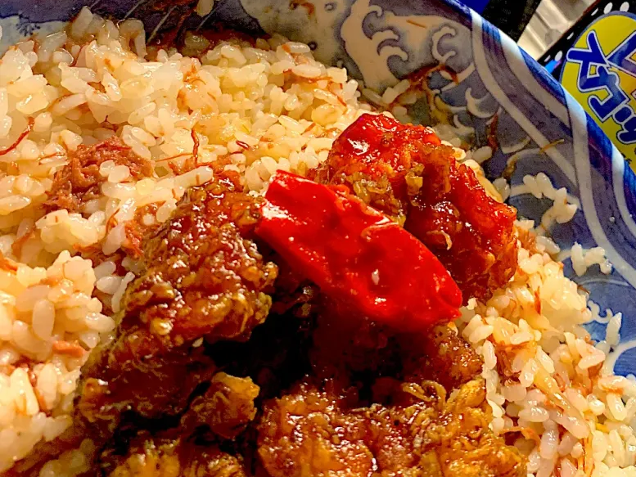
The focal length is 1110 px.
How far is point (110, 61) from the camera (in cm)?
26.7
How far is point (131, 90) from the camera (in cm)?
26.5
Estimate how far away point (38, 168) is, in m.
0.253
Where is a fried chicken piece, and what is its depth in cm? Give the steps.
Position in the image: (384, 461)
Endpoints: (260, 456), (524, 461)
Apparent size = sqrt((524 - 260)^2 + (461 - 456)^2) = 264 px
Actual size ≈ 5.3 cm
Depth = focal length * actual size / apparent size = 1110 * 5.3 / 264 = 22.3 cm
